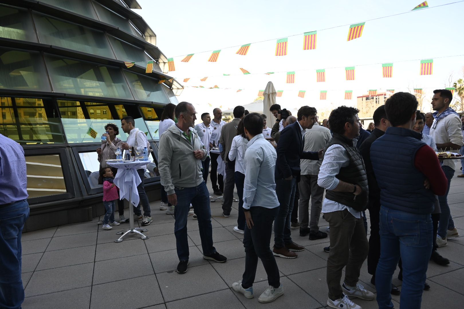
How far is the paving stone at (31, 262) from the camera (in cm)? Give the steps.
Edge pixels: (22, 256), (41, 256)
Actual size ≈ 29.0 cm
Apparent size = 41 - 22 = 19 px
Focal length ≈ 290 px
Depth = focal length × actual size / apparent size = 290 × 29.0 / 19 = 442.6 cm
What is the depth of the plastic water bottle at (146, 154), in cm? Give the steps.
Edge pixels: (146, 146), (145, 160)
Actual size ≈ 27.8 cm
Apparent size = √((146 - 145)² + (160 - 146)²) = 14 px
Depth = focal length × actual size / apparent size = 290 × 27.8 / 14 = 575.9 cm
